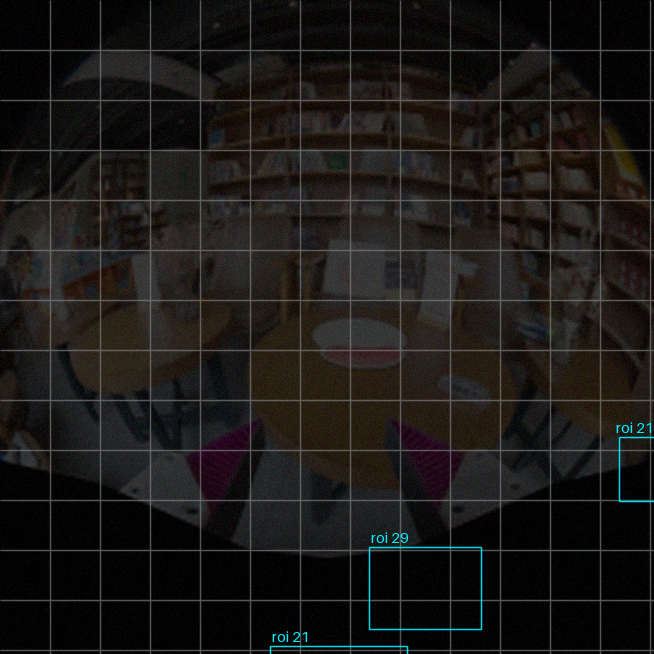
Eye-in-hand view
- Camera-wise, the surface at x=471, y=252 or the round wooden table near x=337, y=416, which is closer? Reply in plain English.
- The round wooden table near x=337, y=416 is nearer.
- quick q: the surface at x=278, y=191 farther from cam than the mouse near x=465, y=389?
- Yes.
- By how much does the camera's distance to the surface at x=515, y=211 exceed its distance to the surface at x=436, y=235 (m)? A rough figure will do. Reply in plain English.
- 0.4 meters.
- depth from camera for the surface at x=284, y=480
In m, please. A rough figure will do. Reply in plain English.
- About 0.8 meters from the camera.
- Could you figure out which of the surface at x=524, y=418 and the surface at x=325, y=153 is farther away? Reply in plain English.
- The surface at x=325, y=153 sits farther back.
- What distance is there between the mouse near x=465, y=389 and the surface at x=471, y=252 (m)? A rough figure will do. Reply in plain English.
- Roughly 1.1 meters.
